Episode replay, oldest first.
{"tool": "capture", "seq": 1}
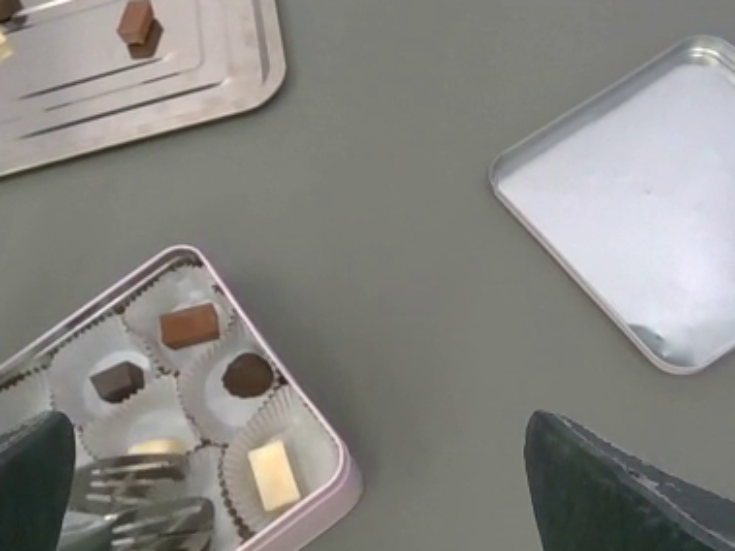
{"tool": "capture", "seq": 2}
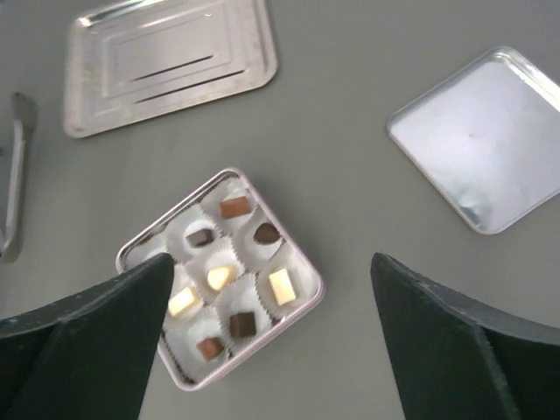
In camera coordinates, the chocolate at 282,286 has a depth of 0.384 m.
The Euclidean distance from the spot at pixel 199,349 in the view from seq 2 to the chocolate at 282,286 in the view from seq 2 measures 0.111 m.
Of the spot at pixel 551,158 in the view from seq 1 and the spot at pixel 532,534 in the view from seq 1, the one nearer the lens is the spot at pixel 532,534 in the view from seq 1.
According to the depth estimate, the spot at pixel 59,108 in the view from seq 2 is 0.563 m from the camera.
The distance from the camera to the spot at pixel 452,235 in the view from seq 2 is 0.385 m.
